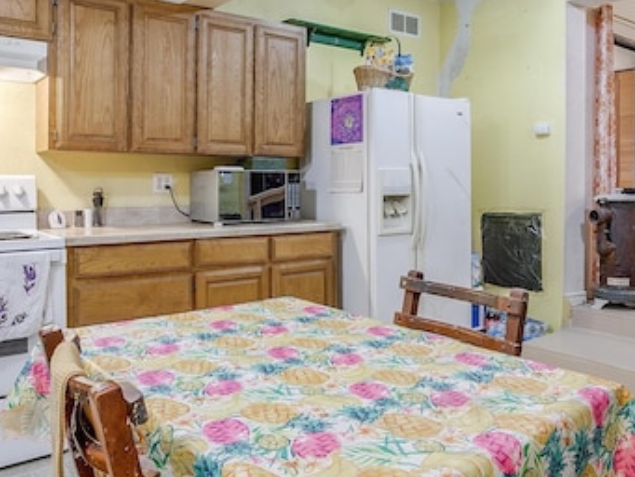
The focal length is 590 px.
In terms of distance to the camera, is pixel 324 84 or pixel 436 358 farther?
pixel 324 84

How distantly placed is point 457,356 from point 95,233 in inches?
83.2

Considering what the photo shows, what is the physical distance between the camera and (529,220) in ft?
13.4

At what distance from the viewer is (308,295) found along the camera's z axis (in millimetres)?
3539

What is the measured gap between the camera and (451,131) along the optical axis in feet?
12.5

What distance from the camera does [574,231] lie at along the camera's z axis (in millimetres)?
4033

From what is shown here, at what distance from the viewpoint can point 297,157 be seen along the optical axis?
394 centimetres

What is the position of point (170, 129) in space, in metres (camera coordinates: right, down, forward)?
(-0.81, -0.61, 3.28)

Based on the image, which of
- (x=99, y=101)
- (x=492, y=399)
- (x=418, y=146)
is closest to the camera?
(x=492, y=399)

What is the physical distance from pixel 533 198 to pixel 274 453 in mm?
3675

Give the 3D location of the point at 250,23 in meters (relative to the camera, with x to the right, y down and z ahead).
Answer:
(-0.40, -1.30, 3.49)

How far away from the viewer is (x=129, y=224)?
3.49 metres

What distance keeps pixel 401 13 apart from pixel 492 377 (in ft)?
12.9

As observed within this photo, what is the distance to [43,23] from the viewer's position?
2866mm

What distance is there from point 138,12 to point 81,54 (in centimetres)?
39

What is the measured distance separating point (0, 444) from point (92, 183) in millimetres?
1424

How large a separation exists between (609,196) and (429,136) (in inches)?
55.9

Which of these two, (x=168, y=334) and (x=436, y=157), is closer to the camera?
(x=168, y=334)

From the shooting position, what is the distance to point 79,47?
2.97m

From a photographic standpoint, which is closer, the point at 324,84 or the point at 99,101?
the point at 99,101

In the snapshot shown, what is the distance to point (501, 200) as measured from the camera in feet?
14.2

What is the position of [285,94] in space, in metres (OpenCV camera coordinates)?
(-0.20, -0.92, 3.70)

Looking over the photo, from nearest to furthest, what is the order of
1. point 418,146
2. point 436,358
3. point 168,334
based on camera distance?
point 436,358
point 168,334
point 418,146
